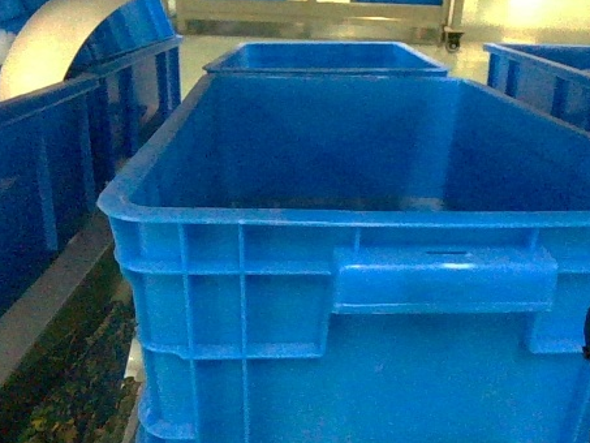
Prompt: What's the depth to the spot at pixel (335, 404)?
1. 288 millimetres
2. 192 millimetres
3. 433 millimetres
4. 127 millimetres
Response: 1.

Prompt: How far is the spot at pixel (279, 57) away from the spot at pixel (306, 245)?
1. 471 millimetres
2. 839 millimetres
3. 264 millimetres
Response: 2.

Prompt: What's the distance from my viewpoint to the spot at pixel (196, 250)?
1. 463 millimetres
2. 1772 millimetres
3. 237 millimetres
4. 906 millimetres
Response: 3.

Prompt: The spot at pixel (125, 172) — depth?
1. 508 millimetres
2. 278 millimetres
Response: 2.

Prompt: how far away is the spot at pixel (576, 425) from the spot at pixel (192, 331)
1. 112 millimetres
2. 218 millimetres
Response: 2.

Prompt: From the camera, how far is the spot at pixel (576, 425)?
1. 517 millimetres
2. 290 millimetres
3. 922 millimetres
4. 162 millimetres
Response: 2.

